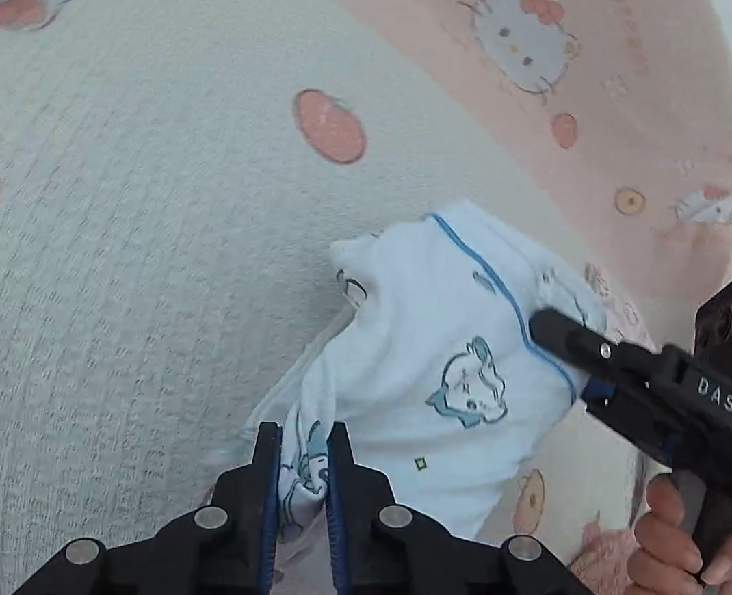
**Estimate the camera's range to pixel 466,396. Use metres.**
0.150

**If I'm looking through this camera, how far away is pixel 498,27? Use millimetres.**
474

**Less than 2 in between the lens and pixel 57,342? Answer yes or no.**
No

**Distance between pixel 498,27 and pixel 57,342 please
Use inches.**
23.7

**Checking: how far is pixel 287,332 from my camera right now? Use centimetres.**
17.4

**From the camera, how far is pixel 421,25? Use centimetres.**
37.2

